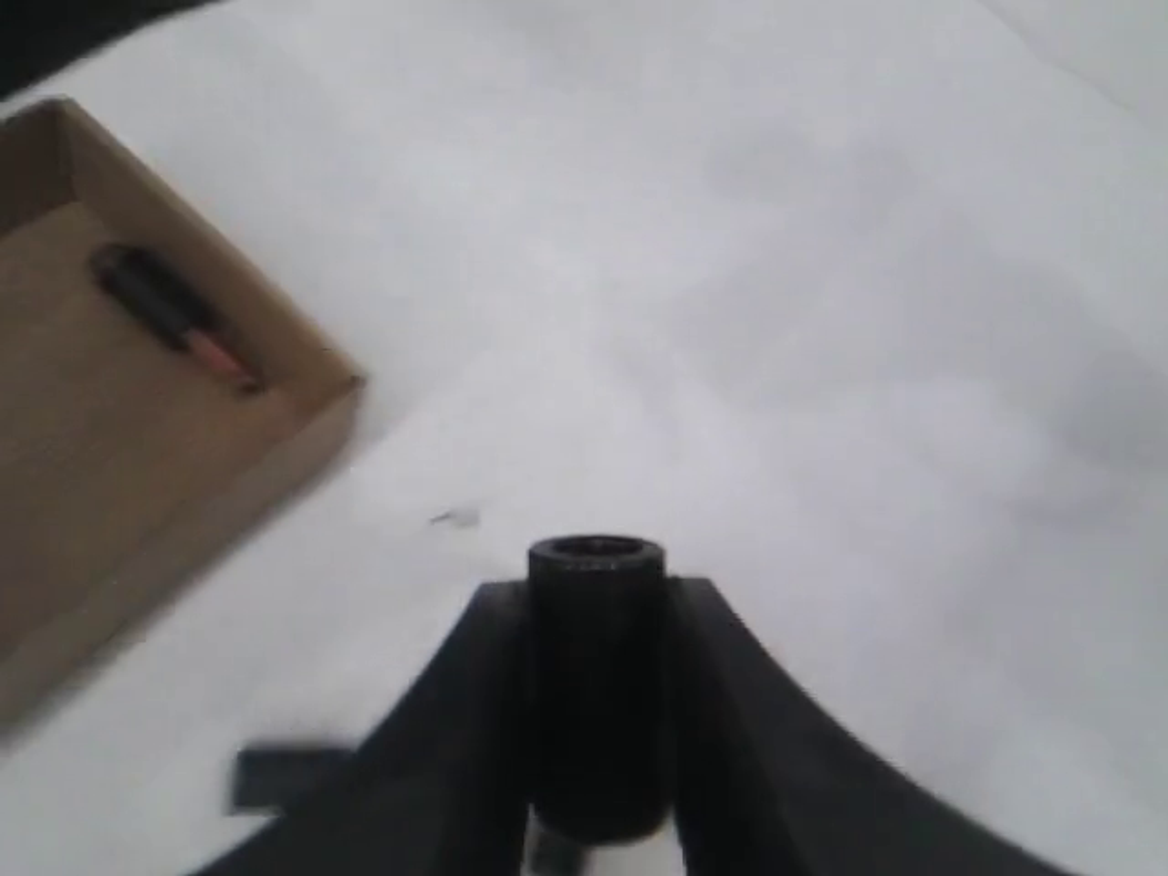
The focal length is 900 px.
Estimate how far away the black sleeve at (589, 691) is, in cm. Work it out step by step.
Physical span ≈ 1.5 cm
Edge pixels: (533, 691), (665, 691)
Apparent span = 665 − 533 = 132 px
Distance from the camera = focal length × physical span ÷ apparent span = 900 × 1.5 ÷ 132 = 10.2 cm
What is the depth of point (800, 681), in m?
0.314
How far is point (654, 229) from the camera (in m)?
0.358
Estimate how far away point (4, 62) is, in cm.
31.4
